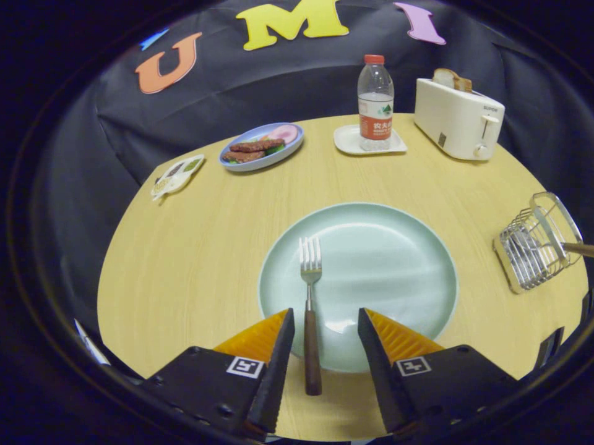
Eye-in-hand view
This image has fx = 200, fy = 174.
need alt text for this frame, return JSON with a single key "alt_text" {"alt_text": "Wrist camera view of a gripper over a fork and a green plate on a light wood table, with a toaster, bottle and food dish behind."}
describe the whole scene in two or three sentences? A two-finger gripper with orange inner pads faces a light wood table where a fork rests across a pale green plate. Toward the back are a dish of food, a red-capped bottle on a small white dish and a white toaster with bread in it, with a wire rack at the right. Behind the table hangs dark fabric with colorful letters on it.
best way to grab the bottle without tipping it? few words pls Grip the sides of its body, lift straight up.
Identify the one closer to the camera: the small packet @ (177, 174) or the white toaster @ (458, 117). the white toaster
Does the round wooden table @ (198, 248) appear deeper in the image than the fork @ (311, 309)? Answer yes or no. yes
